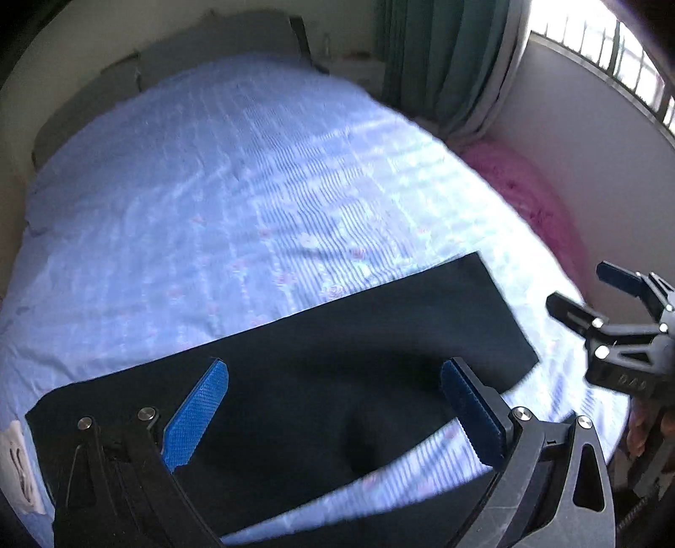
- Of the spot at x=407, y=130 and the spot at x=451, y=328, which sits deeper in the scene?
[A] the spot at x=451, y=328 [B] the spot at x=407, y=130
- [B]
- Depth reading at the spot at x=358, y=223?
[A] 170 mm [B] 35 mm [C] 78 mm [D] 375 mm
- [D]
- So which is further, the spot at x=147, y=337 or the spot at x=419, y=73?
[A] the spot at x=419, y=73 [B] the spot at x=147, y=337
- [A]
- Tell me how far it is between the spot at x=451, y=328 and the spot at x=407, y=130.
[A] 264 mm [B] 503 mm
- [B]
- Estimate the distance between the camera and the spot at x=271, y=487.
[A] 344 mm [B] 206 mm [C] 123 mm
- [B]
